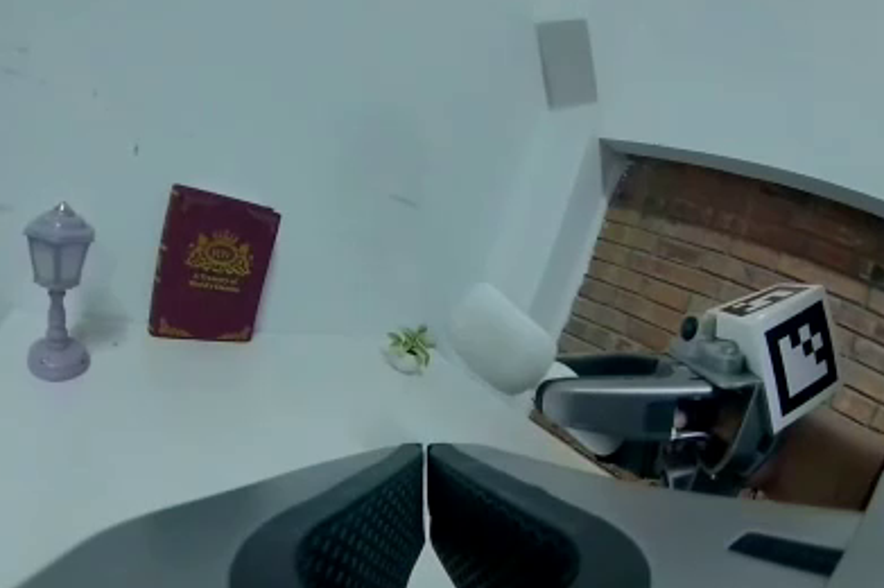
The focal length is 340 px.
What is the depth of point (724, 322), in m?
0.18
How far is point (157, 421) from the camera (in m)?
0.30
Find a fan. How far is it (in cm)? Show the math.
Position in the image: (496, 333)
Edge pixels: (455, 305), (541, 378)
Size in pixels = √((541 − 455)² + (378 − 305)²) = 113 px
True size ≈ 6.6 cm
Depth = focal length × true size / size in pixels = 340 × 6.6 / 113 = 19.9 cm
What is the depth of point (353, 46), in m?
0.51
